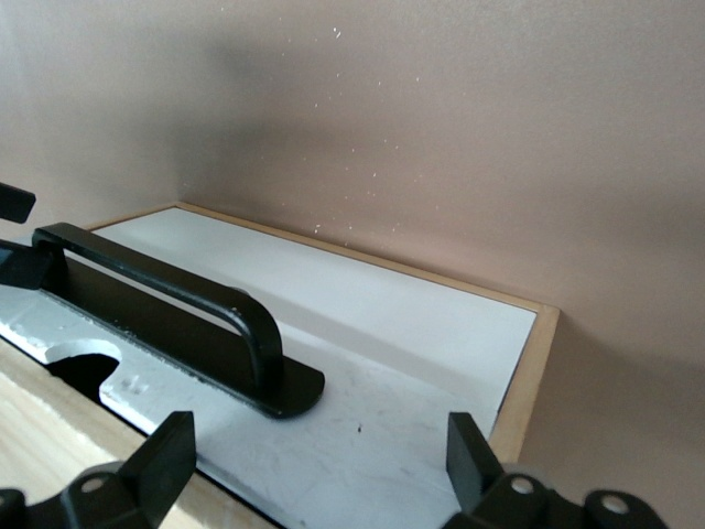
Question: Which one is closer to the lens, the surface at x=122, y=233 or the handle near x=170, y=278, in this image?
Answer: The handle near x=170, y=278

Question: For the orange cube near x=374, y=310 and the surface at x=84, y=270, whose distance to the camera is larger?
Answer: Not found

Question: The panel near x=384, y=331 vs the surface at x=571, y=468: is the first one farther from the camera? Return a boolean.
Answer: False

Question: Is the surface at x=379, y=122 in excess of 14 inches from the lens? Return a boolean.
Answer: False

